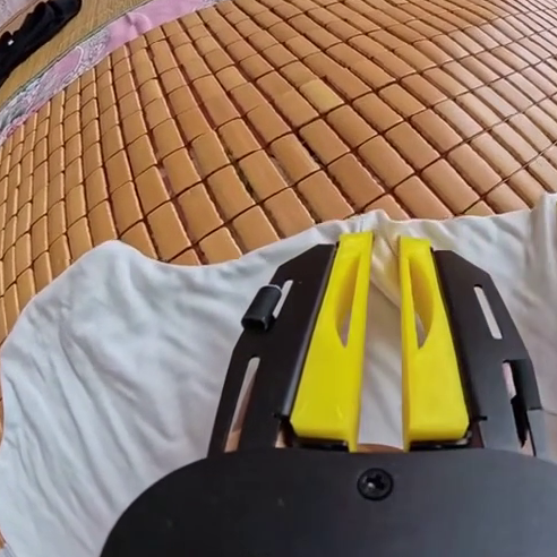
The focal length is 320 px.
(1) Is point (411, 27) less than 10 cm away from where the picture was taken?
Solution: no
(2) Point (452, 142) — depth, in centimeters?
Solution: 18.0 cm
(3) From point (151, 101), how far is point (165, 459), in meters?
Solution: 0.274 m
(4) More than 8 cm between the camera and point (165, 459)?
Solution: yes
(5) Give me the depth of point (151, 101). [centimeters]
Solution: 26.1 cm
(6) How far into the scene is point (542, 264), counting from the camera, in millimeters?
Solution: 141 mm
